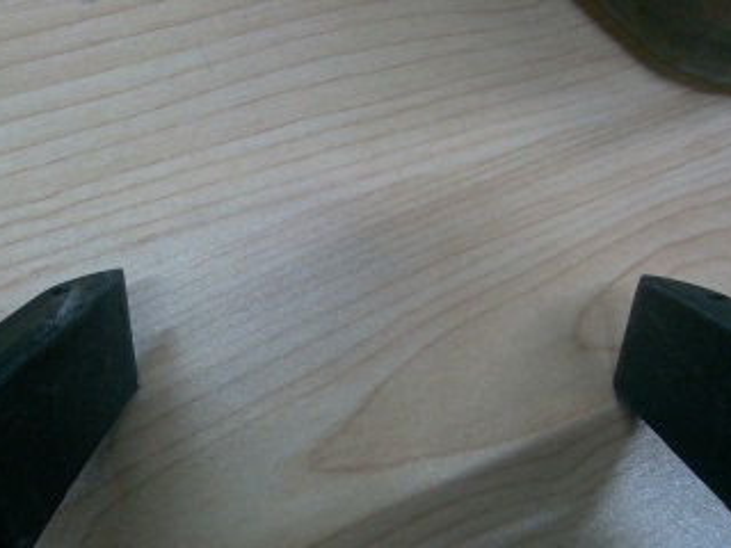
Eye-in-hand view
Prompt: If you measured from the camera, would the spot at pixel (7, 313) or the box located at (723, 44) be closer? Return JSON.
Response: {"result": "spot at pixel (7, 313)"}

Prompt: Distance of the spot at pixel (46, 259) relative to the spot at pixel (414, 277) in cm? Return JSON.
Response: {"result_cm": 8.2}

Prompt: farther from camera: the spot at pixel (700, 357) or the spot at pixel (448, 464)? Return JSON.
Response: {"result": "spot at pixel (448, 464)"}

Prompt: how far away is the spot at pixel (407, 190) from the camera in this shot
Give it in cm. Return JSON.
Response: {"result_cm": 11.9}

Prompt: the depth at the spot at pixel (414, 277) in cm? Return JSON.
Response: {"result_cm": 11.0}

